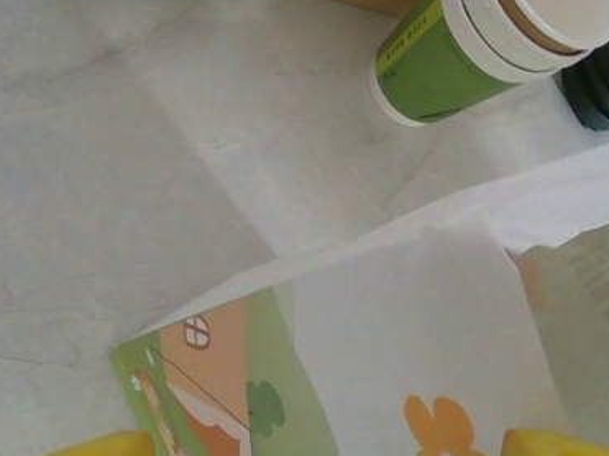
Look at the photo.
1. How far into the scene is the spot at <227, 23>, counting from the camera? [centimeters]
39.4 cm
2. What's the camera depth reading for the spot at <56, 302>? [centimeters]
31.4 cm
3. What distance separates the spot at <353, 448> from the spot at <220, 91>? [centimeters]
27.5 cm
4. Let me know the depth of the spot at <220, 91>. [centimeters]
38.2 cm
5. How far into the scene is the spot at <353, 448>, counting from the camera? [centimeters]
14.8 cm
